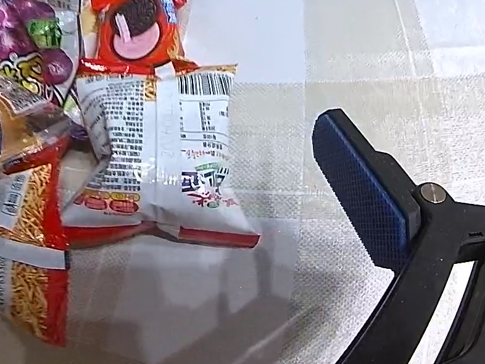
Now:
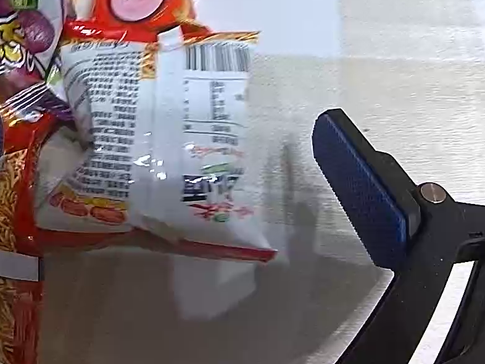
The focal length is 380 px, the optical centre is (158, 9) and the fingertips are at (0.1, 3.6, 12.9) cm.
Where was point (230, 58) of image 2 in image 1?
[214, 84]
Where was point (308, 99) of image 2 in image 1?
[280, 115]
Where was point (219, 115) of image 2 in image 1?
[207, 127]
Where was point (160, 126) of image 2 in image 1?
[162, 136]
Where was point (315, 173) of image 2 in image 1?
[290, 173]
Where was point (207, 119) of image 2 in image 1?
[198, 130]
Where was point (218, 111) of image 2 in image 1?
[206, 124]
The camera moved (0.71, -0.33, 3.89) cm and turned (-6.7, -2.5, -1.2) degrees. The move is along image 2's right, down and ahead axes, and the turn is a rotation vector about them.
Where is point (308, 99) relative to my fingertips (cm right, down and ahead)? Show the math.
Same point in image 1: (280, 115)
Lens distortion: too large to triangulate
Estimated depth ~ 15.9 cm
Right of the camera ~ 6.8 cm
Down from the camera ~ 4.1 cm
From the fingertips = (right, down, depth) - fingertips = (6.8, 4.1, 15.9) - (0.1, 3.6, 12.9) = (6.7, 0.5, 3.0) cm
Between the fingers? no
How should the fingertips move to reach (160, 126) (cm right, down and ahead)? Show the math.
Same point in image 1: (162, 136)
Lens distortion: too large to triangulate
Estimated depth ~ 13.7 cm
Right of the camera ~ 0.1 cm
Down from the camera ~ 4.4 cm
From the fingertips = (right, down, depth) - fingertips = (0.1, 4.4, 13.7) - (0.1, 3.6, 12.9) = (0.0, 0.8, 0.8) cm
Between the fingers? maybe
